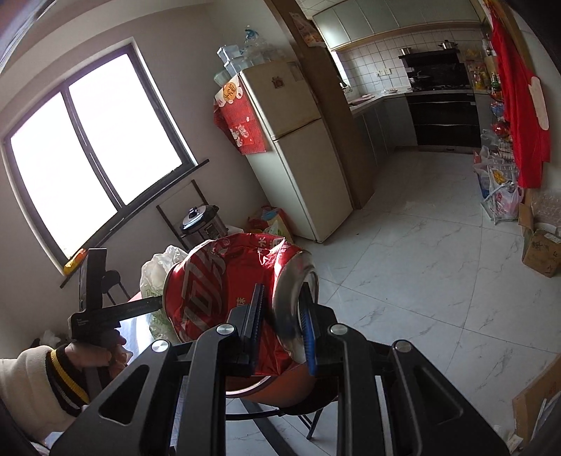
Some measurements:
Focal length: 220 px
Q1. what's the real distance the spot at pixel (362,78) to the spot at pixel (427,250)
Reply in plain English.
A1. Measured point to point, the spot at pixel (362,78) and the spot at pixel (427,250) are 289 centimetres apart.

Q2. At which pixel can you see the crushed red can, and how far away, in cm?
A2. (224,291), 14 centimetres

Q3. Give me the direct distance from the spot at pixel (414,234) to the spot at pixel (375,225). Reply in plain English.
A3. A string stretched from the spot at pixel (414,234) to the spot at pixel (375,225) would measure 34 centimetres.

